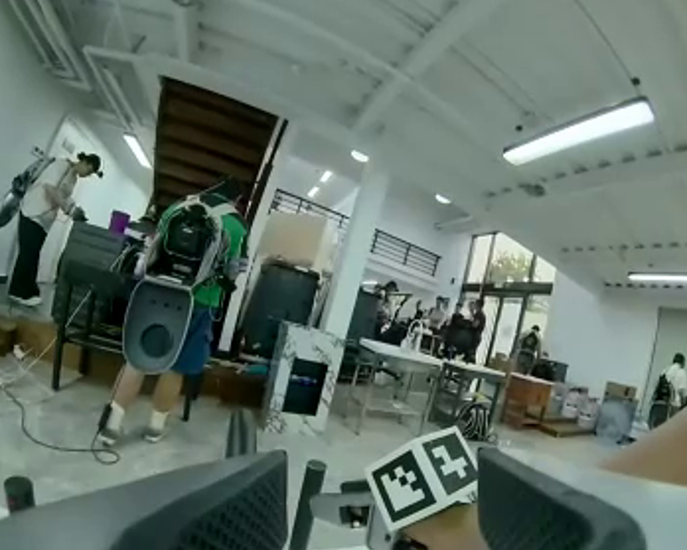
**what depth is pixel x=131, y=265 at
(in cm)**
229 cm

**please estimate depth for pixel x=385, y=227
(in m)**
4.82 m

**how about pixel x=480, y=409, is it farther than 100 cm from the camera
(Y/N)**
Y

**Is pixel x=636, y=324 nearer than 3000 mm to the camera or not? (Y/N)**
N

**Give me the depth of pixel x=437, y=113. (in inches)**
97 in

